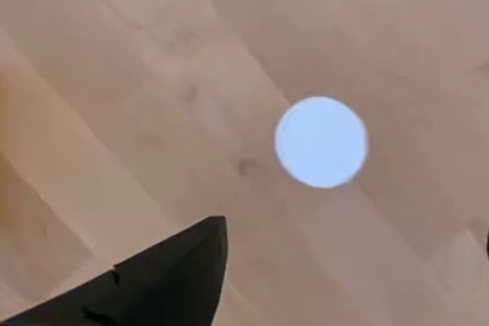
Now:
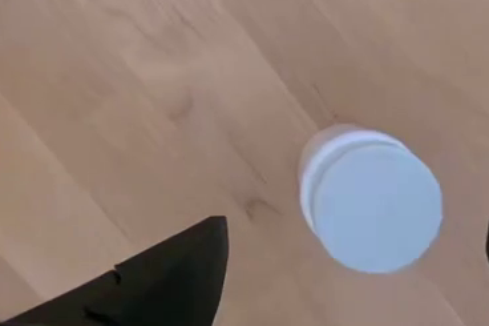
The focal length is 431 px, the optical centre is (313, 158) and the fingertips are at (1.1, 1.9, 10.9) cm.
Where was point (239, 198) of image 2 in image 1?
[234, 161]
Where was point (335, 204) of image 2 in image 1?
[295, 141]
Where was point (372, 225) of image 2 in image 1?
[321, 156]
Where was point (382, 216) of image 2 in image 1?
[327, 150]
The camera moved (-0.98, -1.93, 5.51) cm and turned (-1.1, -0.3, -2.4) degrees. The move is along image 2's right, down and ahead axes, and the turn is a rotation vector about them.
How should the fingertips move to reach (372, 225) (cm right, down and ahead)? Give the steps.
Same point in image 1: (321, 156)
Lens distortion: small
Without the rotation = (321, 156) rotated by (1.1, 0.3, 2.4) degrees = (324, 148)
Parallax in y = 148 - 225 = -77 px
Pixels from centre = 148 - 158 = -10 px
Depth = (focal length * move down - pixels from centre * move ahead) / parallax = (431 * (-1.93) - (-10) * 5.51) / (-77) = (-831.83 - (-55.1)) / (-77) = -776.73 / (-77) = 10.1 cm
Right of the camera = (x - centre x) * depth / focal length = (372 - 313) * 10.1 / 431 = 1.4 cm
Down from the camera = (y - centre y) * depth / focal length = (225 - 158) * 10.1 / 431 = 1.6 cm
Offset = (right, down, depth) - fingertips = (1.4, 1.6, 10.1) - (1.1, 1.9, 10.9) = (0.3, -0.3, -0.8) cm
Is that point where the fingertips would close? yes
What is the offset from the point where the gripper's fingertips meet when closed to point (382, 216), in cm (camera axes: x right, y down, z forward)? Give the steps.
Same point in image 1: (327, 150)
Lens distortion: small
Without the rotation = (327, 150) rotated by (1.1, 0.3, 2.4) degrees = (330, 142)
Parallax in y = 142 - 216 = -74 px
Pixels from centre = 142 - 158 = -16 px
Depth = (focal length * move down - pixels from centre * move ahead) / parallax = (431 * (-1.93) - (-16) * 5.51) / (-74) = (-831.83 - (-88.16)) / (-74) = -743.67 / (-74) = 10.0 cm
Right of the camera = (x - centre x) * depth / focal length = (382 - 313) * 10.0 / 431 = 1.6 cm
Down from the camera = (y - centre y) * depth / focal length = (216 - 158) * 10.0 / 431 = 1.3 cm
Offset = (right, down, depth) - fingertips = (1.6, 1.3, 10.0) - (1.1, 1.9, 10.9) = (0.5, -0.6, -0.9) cm
Is that point where the fingertips would close? yes
